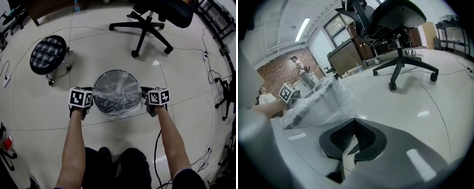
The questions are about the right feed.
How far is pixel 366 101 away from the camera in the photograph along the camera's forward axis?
409mm

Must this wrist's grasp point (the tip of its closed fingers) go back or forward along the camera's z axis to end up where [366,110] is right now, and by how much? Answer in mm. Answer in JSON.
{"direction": "forward", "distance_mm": 233}

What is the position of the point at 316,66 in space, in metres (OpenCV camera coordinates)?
(-2.073, -1.381, 2.414)

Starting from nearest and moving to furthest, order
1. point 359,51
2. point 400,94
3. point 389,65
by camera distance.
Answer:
point 400,94 < point 389,65 < point 359,51

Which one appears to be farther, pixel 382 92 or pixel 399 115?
pixel 382 92

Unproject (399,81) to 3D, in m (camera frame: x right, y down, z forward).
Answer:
(0.371, -0.091, 0.398)

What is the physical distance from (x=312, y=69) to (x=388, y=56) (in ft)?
10.490

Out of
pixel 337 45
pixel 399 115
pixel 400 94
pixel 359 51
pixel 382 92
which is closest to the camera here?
pixel 399 115

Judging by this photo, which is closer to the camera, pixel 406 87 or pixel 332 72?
pixel 406 87

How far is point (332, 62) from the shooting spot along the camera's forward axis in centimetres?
133.3

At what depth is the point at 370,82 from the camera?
0.599 metres

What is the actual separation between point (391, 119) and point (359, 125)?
229 mm

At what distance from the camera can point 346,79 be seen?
1.208m

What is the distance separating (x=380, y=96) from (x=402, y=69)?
0.505m

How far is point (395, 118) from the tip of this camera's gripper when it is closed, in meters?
0.241

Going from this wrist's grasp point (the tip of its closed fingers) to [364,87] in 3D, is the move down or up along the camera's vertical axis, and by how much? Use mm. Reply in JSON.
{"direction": "up", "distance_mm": 104}

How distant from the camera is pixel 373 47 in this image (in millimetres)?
872

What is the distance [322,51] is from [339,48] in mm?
1881

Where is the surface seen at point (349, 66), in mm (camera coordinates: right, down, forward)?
(-140, -641, 1264)

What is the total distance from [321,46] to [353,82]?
2783 mm

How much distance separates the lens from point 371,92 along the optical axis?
18.41 inches

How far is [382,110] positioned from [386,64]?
0.475 m

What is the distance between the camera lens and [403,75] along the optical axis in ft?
1.417

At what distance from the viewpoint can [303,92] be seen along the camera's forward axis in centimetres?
164.2

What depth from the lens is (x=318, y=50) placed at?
6.769 feet

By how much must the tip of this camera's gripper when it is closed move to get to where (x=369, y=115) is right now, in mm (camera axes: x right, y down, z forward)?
(87, 81, 201)

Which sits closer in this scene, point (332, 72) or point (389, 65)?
point (389, 65)
